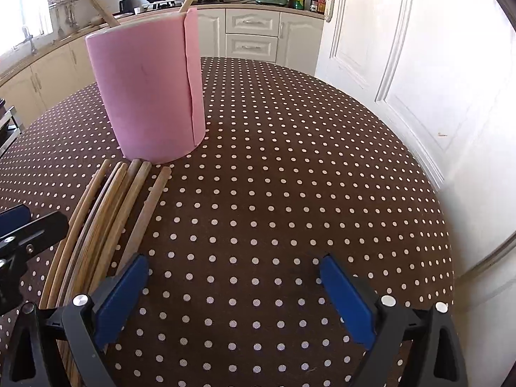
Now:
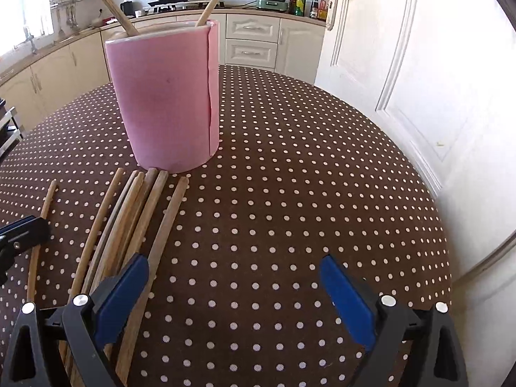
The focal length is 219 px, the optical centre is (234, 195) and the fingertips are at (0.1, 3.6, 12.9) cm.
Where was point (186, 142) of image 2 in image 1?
[168, 132]
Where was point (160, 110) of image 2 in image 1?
[141, 101]
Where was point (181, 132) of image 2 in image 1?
[159, 122]
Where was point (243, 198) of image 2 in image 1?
[226, 188]
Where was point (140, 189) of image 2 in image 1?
[122, 180]
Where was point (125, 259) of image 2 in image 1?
[103, 249]
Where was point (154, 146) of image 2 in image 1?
[137, 137]
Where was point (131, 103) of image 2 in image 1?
[113, 95]
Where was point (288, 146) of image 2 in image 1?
[277, 134]
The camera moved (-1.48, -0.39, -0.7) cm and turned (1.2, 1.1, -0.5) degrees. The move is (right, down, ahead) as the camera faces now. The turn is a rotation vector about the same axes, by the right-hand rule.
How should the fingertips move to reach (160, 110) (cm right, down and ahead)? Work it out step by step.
Same point in image 1: (141, 101)
Lens distortion: too large to triangulate
Depth by eye ≈ 12.7 cm
Right of the camera ≈ -4.8 cm
Down from the camera ≈ -5.5 cm
Offset = (right, down, depth) − fingertips = (-4.8, -5.5, 12.7) − (0.1, 3.6, 12.9) = (-4.9, -9.1, -0.2) cm
Would closing now pinch that exact spot? no
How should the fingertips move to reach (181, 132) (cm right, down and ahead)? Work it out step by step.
Same point in image 1: (159, 122)
Lens distortion: too large to triangulate
Depth by eye ≈ 14.4 cm
Right of the camera ≈ -3.7 cm
Down from the camera ≈ -4.4 cm
Offset = (right, down, depth) − fingertips = (-3.7, -4.4, 14.4) − (0.1, 3.6, 12.9) = (-3.8, -8.0, 1.5) cm
Would closing now pinch that exact spot? no
